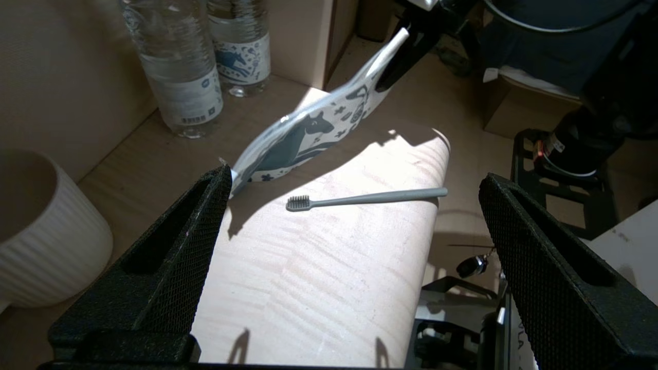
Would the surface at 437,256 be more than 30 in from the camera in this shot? Yes.
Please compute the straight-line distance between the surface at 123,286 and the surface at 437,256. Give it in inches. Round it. 49 in.
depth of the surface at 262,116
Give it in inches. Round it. 17 in.
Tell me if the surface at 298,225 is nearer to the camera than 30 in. Yes.
